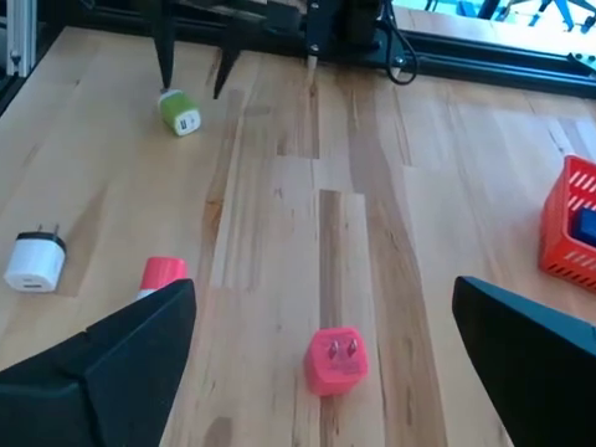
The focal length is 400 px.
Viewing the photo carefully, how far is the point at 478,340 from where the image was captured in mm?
95

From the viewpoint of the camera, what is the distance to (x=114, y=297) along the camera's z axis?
11.72 inches

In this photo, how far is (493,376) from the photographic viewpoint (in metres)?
0.090

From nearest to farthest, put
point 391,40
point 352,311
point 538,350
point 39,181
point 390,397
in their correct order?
point 538,350
point 390,397
point 352,311
point 39,181
point 391,40

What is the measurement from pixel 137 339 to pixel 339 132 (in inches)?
15.61

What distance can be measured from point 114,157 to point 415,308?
304mm

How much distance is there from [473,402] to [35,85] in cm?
50.7

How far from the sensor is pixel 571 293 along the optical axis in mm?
359

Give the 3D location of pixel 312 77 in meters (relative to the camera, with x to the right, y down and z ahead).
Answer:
(0.018, -0.180, 0.496)

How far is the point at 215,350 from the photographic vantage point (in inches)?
11.24

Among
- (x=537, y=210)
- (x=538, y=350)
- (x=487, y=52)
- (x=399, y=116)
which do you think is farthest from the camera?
(x=487, y=52)

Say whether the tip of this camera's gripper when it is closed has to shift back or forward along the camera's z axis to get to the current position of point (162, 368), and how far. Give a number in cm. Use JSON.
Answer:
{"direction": "back", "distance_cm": 2.5}

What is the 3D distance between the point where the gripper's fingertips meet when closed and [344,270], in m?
0.234

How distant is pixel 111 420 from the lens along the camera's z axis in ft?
0.216

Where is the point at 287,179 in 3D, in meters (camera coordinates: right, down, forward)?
(-0.010, -0.043, 0.392)

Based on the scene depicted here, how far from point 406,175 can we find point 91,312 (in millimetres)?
314

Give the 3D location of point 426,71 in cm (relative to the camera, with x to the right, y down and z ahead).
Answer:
(17.0, -20.1, 53.1)

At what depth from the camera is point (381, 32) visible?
0.522 metres

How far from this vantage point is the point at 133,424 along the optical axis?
7.3cm

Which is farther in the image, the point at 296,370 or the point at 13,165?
the point at 13,165

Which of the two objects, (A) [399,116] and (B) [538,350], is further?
(A) [399,116]

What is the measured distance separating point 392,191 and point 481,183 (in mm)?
103

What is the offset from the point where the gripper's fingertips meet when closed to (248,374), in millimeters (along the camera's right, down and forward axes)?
(-44, 86, 170)

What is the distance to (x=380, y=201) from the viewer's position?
391 millimetres

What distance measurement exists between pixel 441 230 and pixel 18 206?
373 millimetres

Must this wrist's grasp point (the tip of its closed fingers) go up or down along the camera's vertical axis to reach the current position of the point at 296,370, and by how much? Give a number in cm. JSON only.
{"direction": "down", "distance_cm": 8.6}

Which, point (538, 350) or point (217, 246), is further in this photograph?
point (217, 246)
